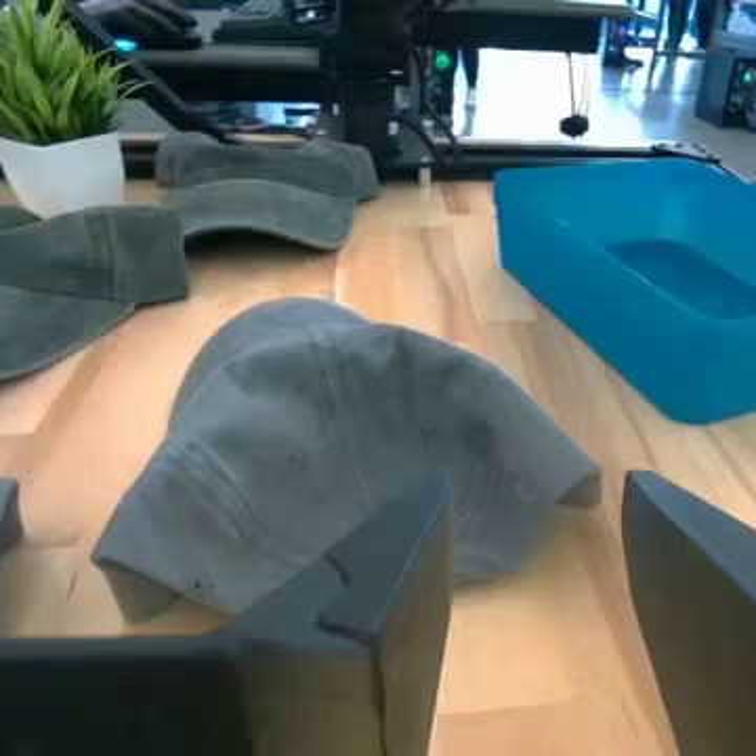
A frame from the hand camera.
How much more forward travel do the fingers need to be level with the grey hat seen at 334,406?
14.9 centimeters

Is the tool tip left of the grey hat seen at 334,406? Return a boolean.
false

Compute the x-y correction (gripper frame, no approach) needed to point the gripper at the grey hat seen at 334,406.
6.8 centimeters left; 4.6 centimeters down

